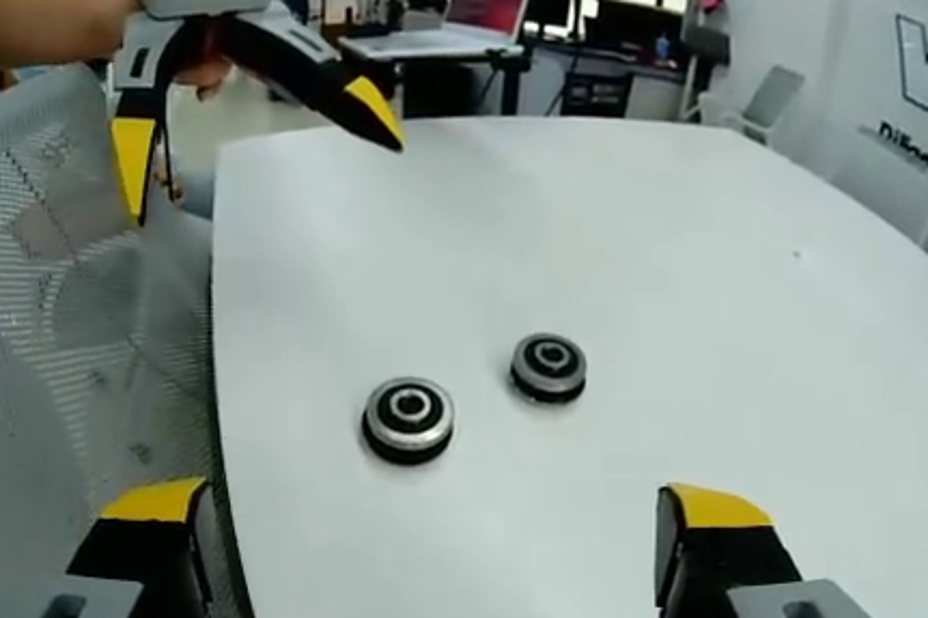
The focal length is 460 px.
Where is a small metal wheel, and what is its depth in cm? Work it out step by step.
Pixel: (410, 416)
Edge pixels: (362, 420), (453, 420)
Span in pixels = 453 - 362 = 91 px
Actual span ~ 4.2 cm
Depth = focal length * actual span / span in pixels = 460 * 4.2 / 91 = 21.2 cm
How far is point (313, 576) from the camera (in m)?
0.15
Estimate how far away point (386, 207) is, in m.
0.42
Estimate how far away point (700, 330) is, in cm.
29.7
